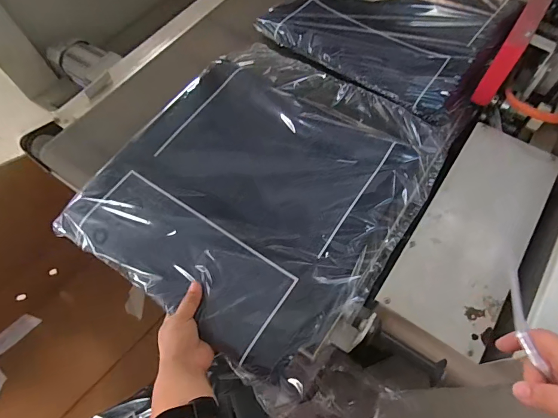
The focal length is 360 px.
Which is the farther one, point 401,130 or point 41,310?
point 41,310

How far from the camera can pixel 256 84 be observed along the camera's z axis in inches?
28.05

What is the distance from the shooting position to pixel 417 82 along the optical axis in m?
0.700

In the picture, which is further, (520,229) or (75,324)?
(75,324)

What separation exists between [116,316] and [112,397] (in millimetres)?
311

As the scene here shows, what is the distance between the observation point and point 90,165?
0.703 m

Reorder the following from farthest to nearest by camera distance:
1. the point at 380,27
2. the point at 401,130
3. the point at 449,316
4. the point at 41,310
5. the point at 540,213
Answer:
the point at 41,310 > the point at 380,27 > the point at 401,130 > the point at 540,213 > the point at 449,316

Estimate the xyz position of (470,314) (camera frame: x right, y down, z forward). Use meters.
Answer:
(0.272, 0.150, 0.498)

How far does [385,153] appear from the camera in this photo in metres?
0.618

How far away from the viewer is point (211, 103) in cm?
68.2

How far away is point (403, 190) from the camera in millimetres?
601

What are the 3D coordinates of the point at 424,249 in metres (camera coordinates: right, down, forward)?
(0.224, 0.063, 0.545)

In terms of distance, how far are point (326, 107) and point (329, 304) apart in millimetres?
369

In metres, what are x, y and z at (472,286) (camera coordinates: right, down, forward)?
(0.282, 0.113, 0.512)

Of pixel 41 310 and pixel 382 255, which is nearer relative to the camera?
pixel 382 255

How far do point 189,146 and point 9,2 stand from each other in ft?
1.817

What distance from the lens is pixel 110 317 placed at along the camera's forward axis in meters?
1.212

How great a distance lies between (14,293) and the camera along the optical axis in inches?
41.59

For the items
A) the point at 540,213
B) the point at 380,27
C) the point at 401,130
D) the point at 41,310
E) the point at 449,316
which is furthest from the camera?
the point at 41,310

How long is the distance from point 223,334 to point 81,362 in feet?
2.880

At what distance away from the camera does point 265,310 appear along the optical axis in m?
0.526

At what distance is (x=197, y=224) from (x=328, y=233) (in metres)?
0.209

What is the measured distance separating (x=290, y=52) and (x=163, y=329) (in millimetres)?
604
